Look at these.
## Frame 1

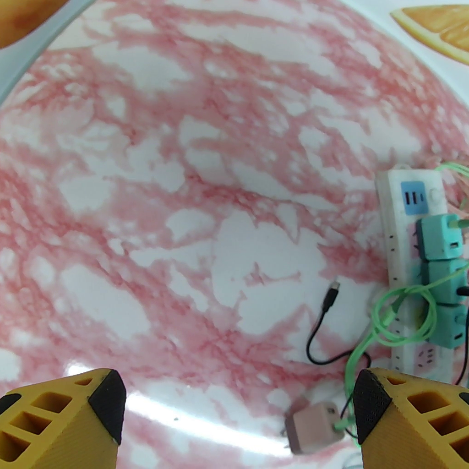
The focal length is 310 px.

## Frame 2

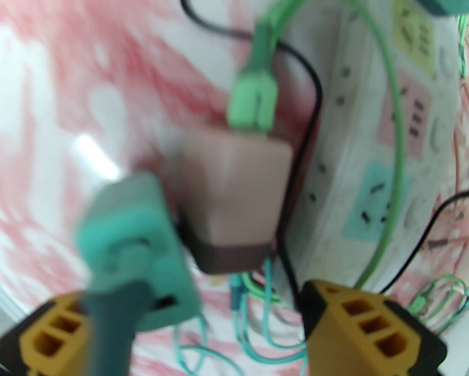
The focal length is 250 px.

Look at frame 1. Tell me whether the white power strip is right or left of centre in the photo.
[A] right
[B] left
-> A
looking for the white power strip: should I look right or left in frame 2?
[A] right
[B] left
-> A
